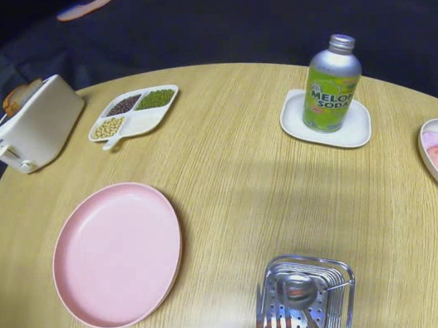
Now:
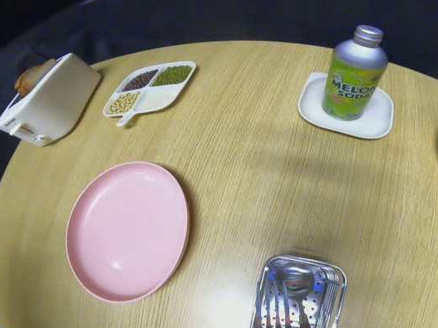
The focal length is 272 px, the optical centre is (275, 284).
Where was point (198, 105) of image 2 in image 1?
[182, 127]
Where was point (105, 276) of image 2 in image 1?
[96, 302]
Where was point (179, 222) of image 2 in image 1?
[171, 242]
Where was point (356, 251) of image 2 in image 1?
[354, 256]
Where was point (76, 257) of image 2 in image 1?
[64, 284]
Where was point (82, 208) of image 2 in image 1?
[70, 231]
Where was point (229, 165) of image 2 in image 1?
[218, 183]
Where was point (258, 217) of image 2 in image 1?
[251, 231]
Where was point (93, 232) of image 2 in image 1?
[82, 257]
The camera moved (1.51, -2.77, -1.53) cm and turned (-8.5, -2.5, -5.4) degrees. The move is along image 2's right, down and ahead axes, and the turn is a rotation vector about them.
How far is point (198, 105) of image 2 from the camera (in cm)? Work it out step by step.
Same point in image 1: (182, 127)
Lens distortion: too large to triangulate
Estimated depth ≈ 31.2 cm
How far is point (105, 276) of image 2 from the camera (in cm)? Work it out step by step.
Same point in image 1: (96, 302)
Lens distortion: too large to triangulate
Estimated depth ≈ 32.1 cm
